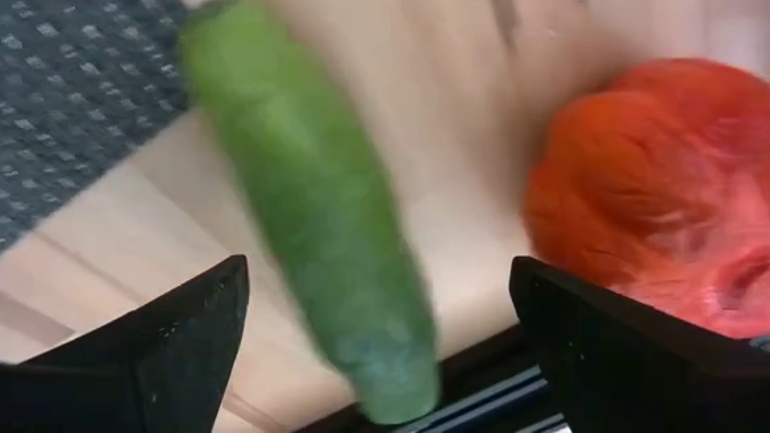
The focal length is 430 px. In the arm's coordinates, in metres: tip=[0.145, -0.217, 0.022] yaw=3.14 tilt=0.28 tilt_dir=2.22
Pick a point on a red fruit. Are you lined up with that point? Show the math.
Red fruit: pixel (639, 208)
Going straight down, the gripper lands at: (385, 272)
Error right in the picture ≈ 0.057 m
Error up in the picture ≈ 0.020 m
Picture right, in the arm's axes = (cos(yaw), sin(yaw)) = (cos(3.14), sin(3.14)) = (-1.000, 0.002)
Picture up, in the arm's axes = (-sin(yaw), cos(yaw)) = (-0.002, -1.000)
Move = error right · picture right + error up · picture up = 0.057 · (-1.000, 0.002) + 0.020 · (-0.002, -1.000) = (-0.057, -0.020) m
Goal = tip + move = (0.145, -0.217) + (-0.057, -0.020) = (0.088, -0.237) m
Length of the move = √((-0.057)² + (-0.020)²) = 0.060 m
Lined up (within 0.02 m)? 0.060 ≥ 0.02, so no
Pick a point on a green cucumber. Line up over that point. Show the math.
Green cucumber: pixel (309, 223)
Going straight down, the gripper lands at: (385, 272)
Error right in the picture ≈ -0.018 m
Error up in the picture ≈ 0.021 m
Picture right, in the arm's axes = (cos(yaw), sin(yaw)) = (cos(3.14), sin(3.14)) = (-1.000, 0.002)
Picture up, in the arm's axes = (-sin(yaw), cos(yaw)) = (-0.002, -1.000)
Move = error right · picture right + error up · picture up = -0.018 · (-1.000, 0.002) + 0.021 · (-0.002, -1.000) = (0.018, -0.021) m
Goal = tip + move = (0.145, -0.217) + (0.018, -0.021) = (0.163, -0.238) m
Length of the move = √(0.018² + (-0.021)²) = 0.028 m
Lined up already (within 0.02 m)? 0.028 ≥ 0.02, so no
